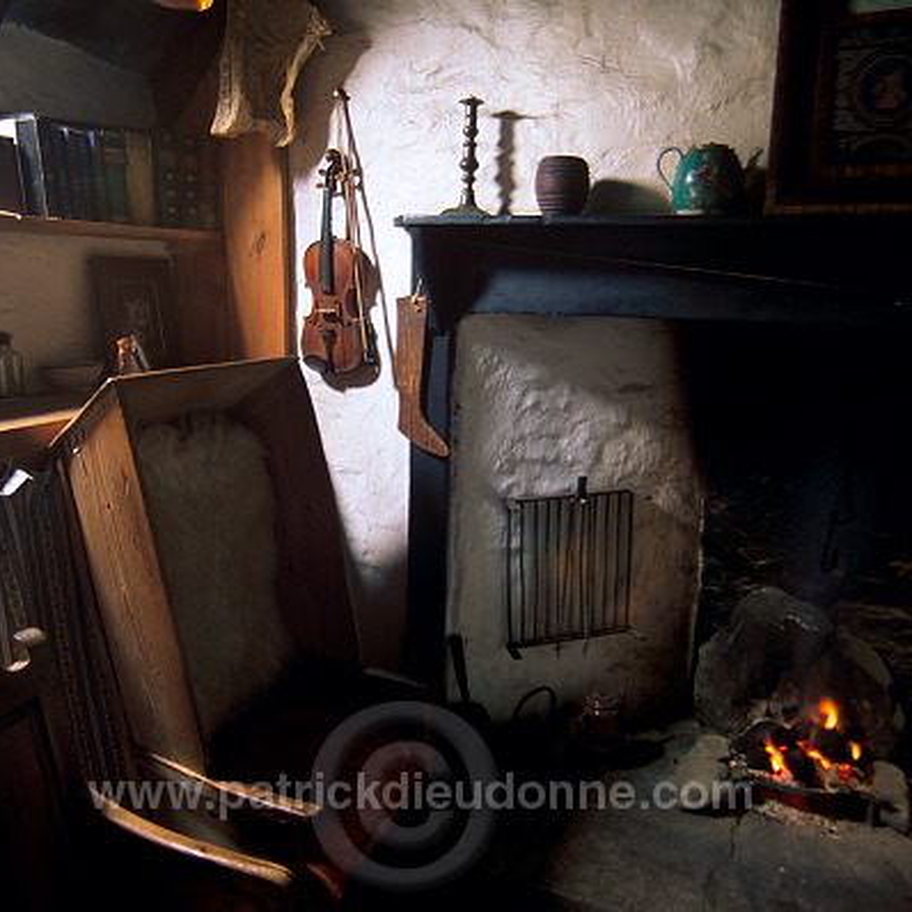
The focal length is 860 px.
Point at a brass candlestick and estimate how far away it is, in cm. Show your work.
Position in the image: (468, 161)
Endpoints: (466, 214), (473, 97)
Apparent span = √((473 − 466)² + (214 − 97)²) = 117 px
True span ≈ 25.1 cm
Depth = focal length × true span ÷ apparent span = 860 × 25.1 ÷ 117 = 184.5 cm
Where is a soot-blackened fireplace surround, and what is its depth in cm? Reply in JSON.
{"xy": [761, 321], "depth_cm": 169.4}
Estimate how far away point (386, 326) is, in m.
2.13
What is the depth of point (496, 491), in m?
2.09
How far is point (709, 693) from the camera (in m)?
2.11
